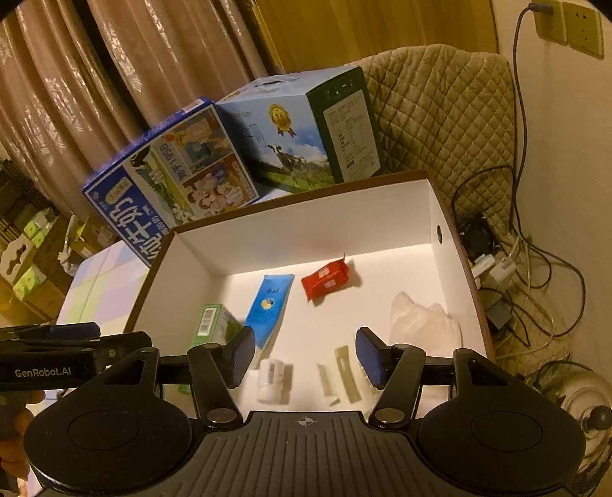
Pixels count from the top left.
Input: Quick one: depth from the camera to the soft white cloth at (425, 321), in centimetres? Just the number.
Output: 23.5
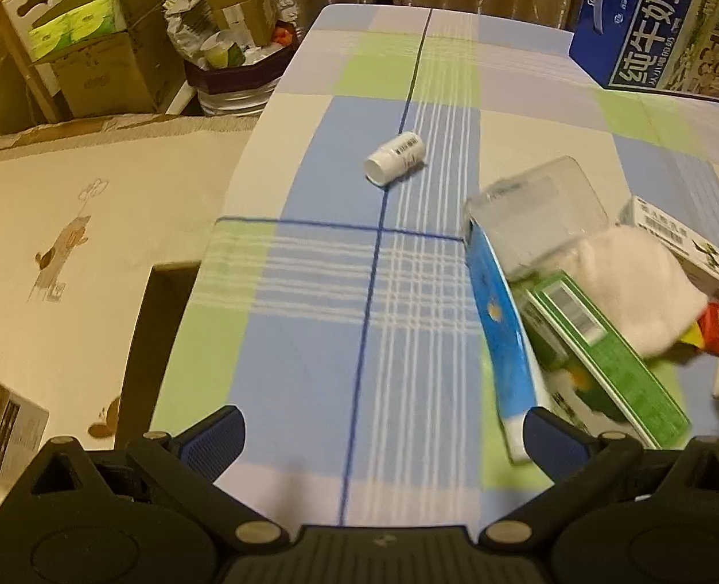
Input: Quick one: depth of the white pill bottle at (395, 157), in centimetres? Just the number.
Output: 31.6
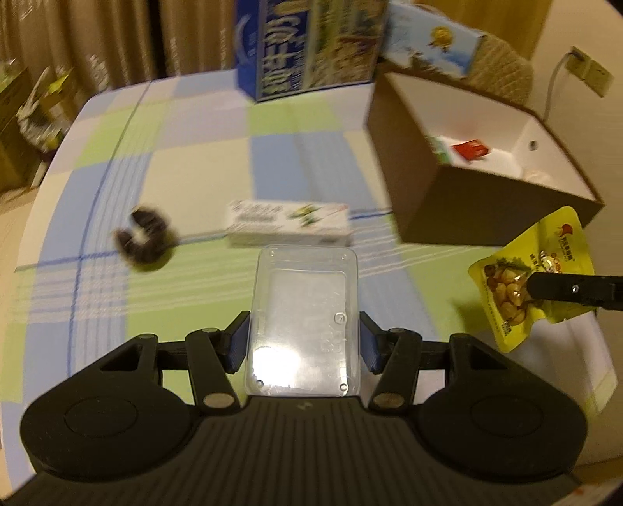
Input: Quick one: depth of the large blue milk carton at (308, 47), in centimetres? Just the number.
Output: 41.8
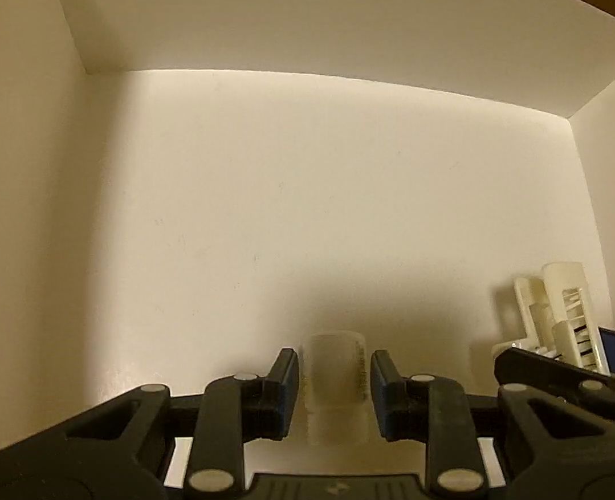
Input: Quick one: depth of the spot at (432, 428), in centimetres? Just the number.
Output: 7.6
